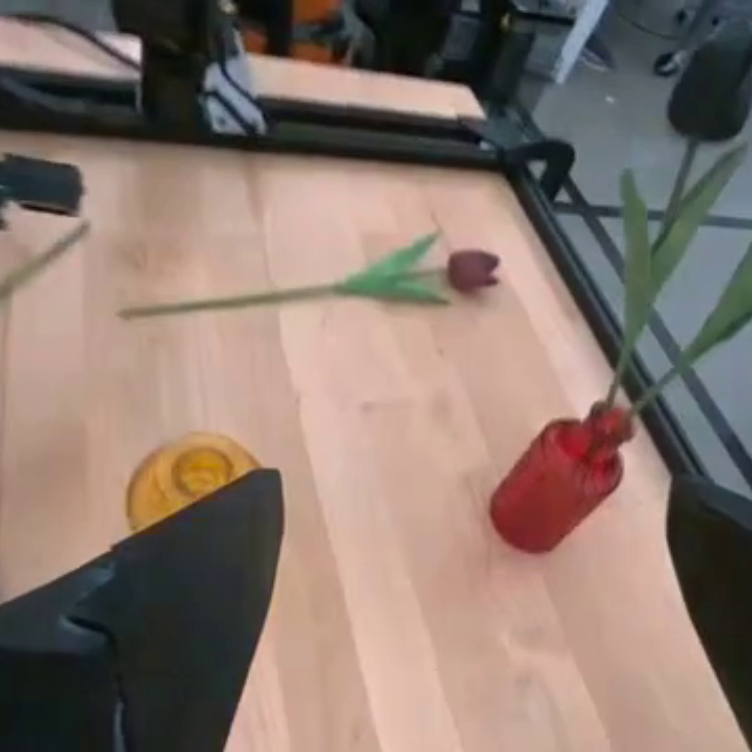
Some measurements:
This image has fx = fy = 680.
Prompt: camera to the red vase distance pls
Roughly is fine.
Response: 42cm

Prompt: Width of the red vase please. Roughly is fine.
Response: 6cm

